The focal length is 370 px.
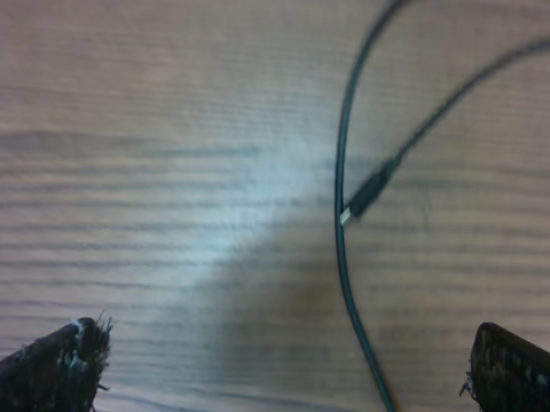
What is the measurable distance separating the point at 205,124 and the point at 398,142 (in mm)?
97

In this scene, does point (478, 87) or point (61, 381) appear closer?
point (61, 381)

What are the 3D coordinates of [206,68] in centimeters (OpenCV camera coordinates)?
(-3.4, -7.0, 18.9)

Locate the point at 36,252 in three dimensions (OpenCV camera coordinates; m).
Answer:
(-0.118, 0.023, 0.189)

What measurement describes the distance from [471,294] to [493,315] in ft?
0.05

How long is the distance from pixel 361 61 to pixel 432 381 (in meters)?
0.16

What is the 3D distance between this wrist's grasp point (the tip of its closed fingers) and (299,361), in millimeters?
95

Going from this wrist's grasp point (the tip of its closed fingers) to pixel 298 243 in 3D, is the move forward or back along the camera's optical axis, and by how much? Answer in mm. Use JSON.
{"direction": "forward", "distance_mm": 88}

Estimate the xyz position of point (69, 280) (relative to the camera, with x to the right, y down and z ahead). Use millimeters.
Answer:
(-101, 37, 187)

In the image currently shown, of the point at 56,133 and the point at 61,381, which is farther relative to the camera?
the point at 56,133

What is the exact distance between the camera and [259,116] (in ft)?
0.61

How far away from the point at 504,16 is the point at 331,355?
7.62 inches

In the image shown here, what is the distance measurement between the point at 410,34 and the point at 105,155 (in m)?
0.17

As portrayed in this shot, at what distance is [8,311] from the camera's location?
0.617ft

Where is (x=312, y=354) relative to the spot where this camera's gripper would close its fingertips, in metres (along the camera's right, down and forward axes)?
(0.014, 0.038, 0.086)

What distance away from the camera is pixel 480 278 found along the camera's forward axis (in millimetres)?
178

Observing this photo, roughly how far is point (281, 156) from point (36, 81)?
0.428 ft

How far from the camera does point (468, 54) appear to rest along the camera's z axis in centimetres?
18.4

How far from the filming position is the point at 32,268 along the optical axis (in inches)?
7.42

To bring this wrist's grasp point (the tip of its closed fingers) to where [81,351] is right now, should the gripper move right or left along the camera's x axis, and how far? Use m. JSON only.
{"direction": "left", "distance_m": 0.048}

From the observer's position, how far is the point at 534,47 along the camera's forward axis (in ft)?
0.60

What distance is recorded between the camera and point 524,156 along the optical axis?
0.18 metres

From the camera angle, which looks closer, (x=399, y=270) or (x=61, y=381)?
(x=61, y=381)

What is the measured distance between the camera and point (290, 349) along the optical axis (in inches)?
7.13

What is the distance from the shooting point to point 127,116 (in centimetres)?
19.0
